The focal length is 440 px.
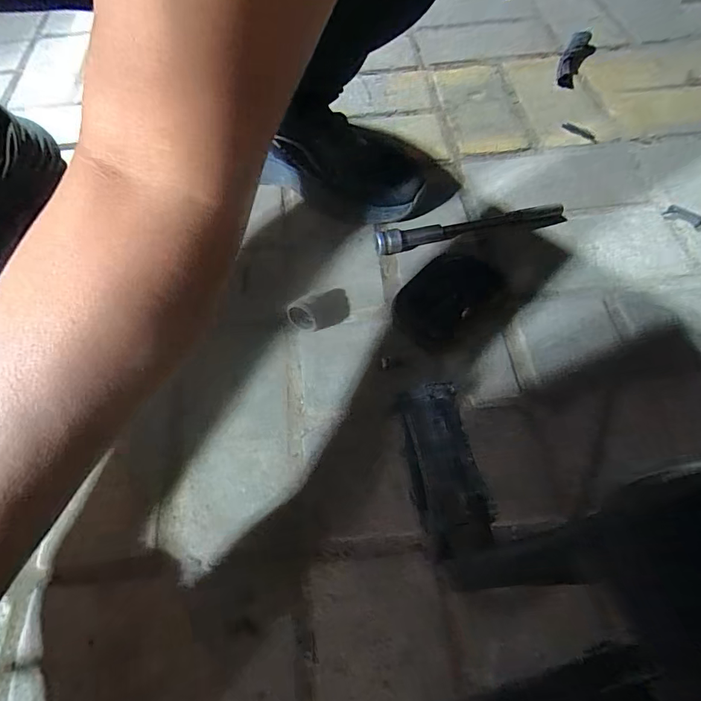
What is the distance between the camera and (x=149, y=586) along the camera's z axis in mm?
316

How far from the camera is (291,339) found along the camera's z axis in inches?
16.28

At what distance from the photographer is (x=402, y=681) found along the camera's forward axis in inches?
11.48

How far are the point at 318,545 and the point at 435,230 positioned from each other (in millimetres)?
315

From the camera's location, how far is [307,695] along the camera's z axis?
0.288 m

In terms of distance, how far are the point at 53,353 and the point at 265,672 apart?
0.814 ft

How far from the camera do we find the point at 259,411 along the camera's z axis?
0.383 meters

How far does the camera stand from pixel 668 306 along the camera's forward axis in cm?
43.0

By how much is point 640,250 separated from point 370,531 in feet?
1.254

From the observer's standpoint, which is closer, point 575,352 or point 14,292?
point 14,292

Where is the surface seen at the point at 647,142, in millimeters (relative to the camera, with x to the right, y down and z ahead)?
(345, -243, 524)

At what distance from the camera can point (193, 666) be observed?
295mm

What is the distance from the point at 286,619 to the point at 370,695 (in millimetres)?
69

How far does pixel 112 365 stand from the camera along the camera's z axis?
0.180m

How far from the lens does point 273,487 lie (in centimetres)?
34.9

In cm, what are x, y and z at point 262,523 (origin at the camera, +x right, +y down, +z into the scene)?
(-6.7, 13.0, 33.7)

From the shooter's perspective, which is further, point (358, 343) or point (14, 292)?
point (358, 343)

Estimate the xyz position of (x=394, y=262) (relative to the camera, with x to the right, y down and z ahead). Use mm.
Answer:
(45, -91, 455)

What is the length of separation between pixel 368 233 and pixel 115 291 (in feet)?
1.089

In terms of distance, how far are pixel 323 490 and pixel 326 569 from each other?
0.179 feet

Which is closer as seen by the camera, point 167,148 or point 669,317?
point 167,148

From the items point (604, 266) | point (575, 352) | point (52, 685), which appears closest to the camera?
point (52, 685)

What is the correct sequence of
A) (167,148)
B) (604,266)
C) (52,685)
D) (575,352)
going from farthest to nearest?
(604,266)
(575,352)
(52,685)
(167,148)
